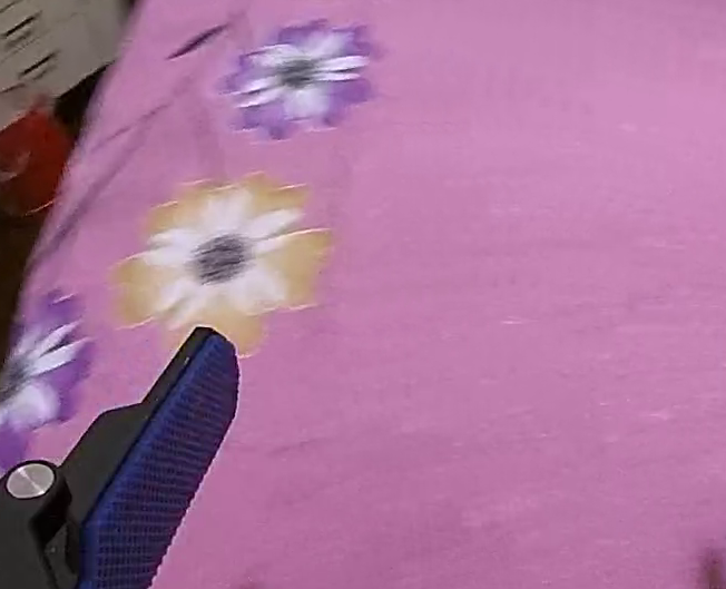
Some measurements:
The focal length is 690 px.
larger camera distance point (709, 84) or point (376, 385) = point (709, 84)
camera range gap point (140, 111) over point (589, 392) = 11.2 cm
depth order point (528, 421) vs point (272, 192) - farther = point (272, 192)
